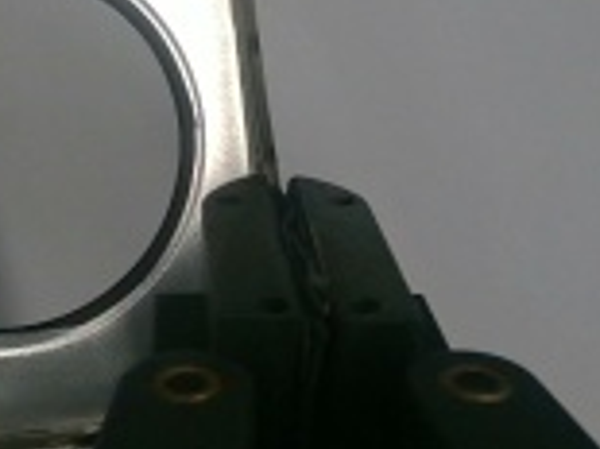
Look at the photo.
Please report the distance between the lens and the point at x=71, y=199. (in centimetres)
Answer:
10.3 cm.
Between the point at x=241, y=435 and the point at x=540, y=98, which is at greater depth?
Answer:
The point at x=540, y=98.
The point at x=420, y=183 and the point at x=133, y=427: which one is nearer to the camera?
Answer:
The point at x=133, y=427.
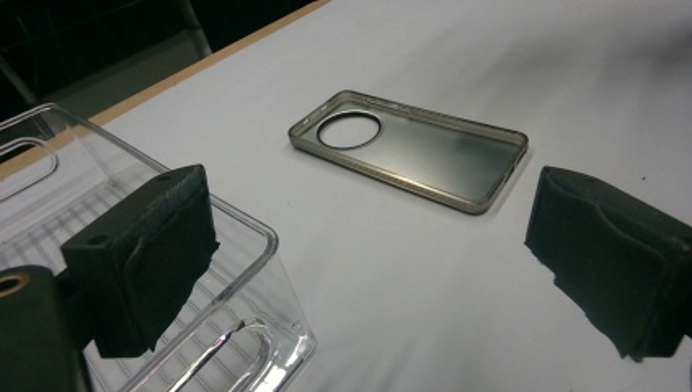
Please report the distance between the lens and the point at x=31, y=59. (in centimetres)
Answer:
138.7 cm.
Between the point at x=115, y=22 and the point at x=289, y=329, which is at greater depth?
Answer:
The point at x=115, y=22.
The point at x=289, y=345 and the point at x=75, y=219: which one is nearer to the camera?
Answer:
The point at x=289, y=345.
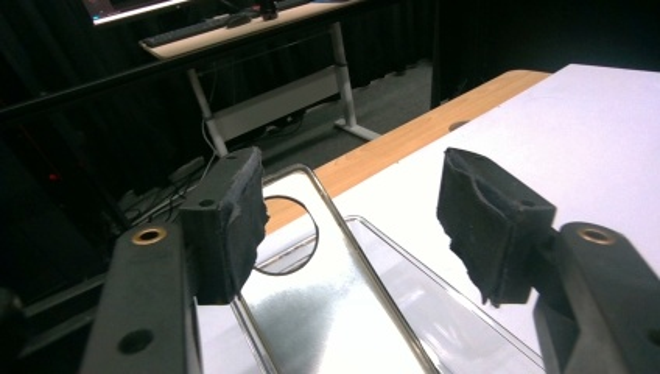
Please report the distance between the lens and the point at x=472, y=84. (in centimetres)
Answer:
150.4 cm.
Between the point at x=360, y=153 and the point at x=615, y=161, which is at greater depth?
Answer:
The point at x=360, y=153.
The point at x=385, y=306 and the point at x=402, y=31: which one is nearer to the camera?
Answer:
The point at x=385, y=306.
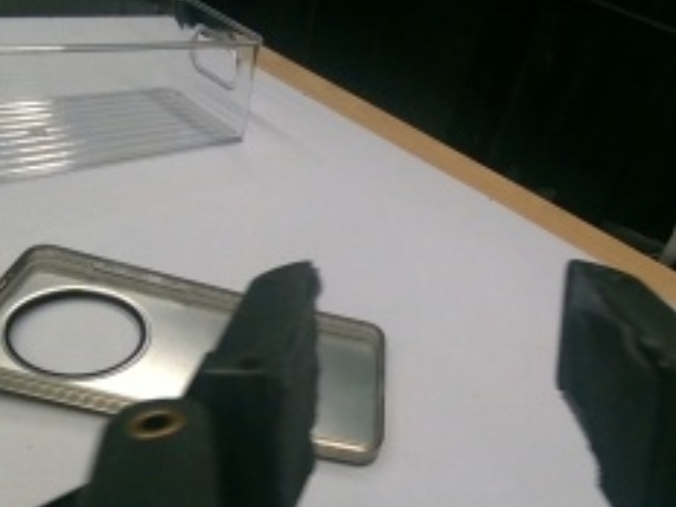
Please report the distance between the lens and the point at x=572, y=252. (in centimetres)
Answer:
43.3 cm.
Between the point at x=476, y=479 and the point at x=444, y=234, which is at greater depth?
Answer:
The point at x=444, y=234.
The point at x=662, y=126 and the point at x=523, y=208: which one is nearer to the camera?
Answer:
The point at x=523, y=208.
